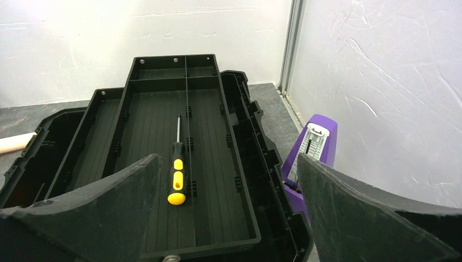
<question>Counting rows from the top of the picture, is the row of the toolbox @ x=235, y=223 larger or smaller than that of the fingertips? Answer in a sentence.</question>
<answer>The row number is larger for the toolbox @ x=235, y=223.</answer>
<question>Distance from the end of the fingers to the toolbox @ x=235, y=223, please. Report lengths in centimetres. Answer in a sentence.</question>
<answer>Measured at the fingertips, my distance to the toolbox @ x=235, y=223 is 12 cm.</answer>
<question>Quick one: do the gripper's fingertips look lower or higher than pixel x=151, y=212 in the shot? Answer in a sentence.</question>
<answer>In the shot, the gripper's fingertips appear higher than pixel x=151, y=212.</answer>
